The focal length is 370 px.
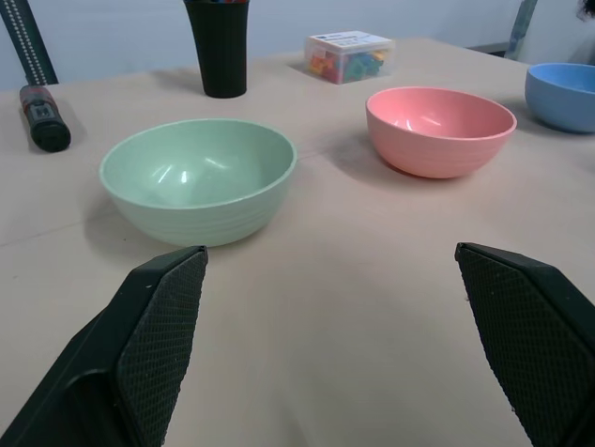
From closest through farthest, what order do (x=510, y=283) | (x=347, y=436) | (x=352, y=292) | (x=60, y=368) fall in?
(x=60, y=368), (x=510, y=283), (x=347, y=436), (x=352, y=292)

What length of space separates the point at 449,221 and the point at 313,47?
0.425 metres

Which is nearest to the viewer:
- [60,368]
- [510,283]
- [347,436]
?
[60,368]

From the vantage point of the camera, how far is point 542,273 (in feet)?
0.237

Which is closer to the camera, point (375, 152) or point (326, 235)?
point (326, 235)

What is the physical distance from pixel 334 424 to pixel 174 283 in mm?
127

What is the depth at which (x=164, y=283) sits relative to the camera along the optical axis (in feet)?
0.239

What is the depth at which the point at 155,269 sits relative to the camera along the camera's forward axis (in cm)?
7.6

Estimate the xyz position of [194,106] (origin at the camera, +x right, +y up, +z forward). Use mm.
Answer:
(-142, 162, 512)

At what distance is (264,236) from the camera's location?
27.7 cm

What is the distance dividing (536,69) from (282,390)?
536 millimetres

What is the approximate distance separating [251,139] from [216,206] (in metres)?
0.114

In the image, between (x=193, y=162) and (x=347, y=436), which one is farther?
(x=193, y=162)

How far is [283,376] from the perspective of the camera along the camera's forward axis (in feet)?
0.614

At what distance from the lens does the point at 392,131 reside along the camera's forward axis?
31.7cm

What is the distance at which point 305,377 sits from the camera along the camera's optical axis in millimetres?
186

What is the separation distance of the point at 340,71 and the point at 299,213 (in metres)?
0.352

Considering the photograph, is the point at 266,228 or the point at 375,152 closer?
the point at 266,228

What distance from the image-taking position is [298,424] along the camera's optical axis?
168mm

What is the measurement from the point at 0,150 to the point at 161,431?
477 mm

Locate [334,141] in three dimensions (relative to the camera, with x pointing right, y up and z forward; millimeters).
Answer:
(41, 91, 411)

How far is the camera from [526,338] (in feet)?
0.234

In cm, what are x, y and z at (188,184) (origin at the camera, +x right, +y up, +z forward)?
(-9.5, 3.4, 32.2)
